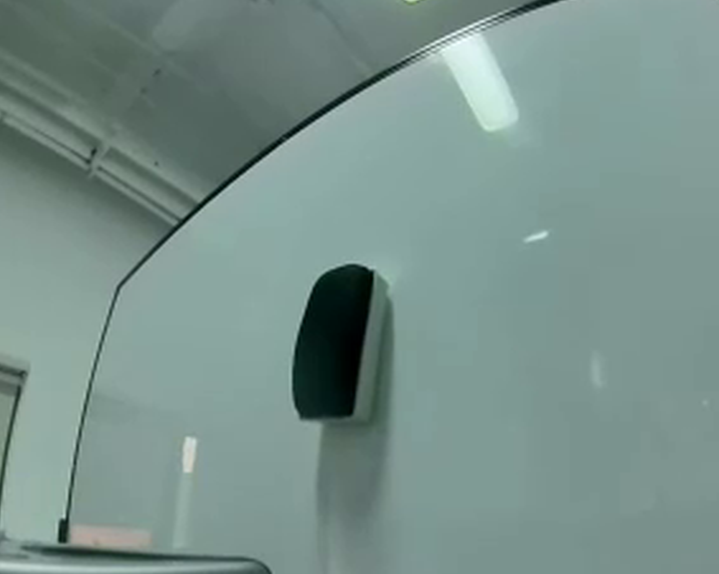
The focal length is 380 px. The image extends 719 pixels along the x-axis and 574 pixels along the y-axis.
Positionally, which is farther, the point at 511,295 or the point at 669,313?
the point at 511,295

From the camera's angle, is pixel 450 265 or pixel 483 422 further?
pixel 450 265

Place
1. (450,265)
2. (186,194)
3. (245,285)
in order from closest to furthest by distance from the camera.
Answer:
(450,265) → (245,285) → (186,194)

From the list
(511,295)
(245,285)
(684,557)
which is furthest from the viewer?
(245,285)

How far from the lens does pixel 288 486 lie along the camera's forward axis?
0.266 metres

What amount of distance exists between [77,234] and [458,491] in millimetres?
2377

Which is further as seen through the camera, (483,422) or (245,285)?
(245,285)

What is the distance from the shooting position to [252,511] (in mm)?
277

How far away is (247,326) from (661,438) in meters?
0.371

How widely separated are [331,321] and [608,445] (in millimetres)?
189

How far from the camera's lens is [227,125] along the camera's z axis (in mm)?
2512

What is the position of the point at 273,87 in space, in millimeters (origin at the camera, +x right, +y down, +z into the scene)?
(-509, -1197, 2339)

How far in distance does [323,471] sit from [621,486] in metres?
0.195

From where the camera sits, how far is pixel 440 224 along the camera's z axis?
30.0cm

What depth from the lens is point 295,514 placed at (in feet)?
0.815

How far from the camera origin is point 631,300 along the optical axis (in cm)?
18.5

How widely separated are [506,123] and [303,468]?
0.323 m

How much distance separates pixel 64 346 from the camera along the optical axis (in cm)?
169.3

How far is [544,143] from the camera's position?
0.282 metres

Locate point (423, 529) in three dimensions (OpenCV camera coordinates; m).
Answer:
(0.036, 0.137, 0.187)

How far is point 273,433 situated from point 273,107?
8.226 feet

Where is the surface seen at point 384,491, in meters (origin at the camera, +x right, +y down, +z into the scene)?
(0.014, 0.126, 0.215)

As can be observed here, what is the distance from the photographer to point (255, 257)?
0.460 metres
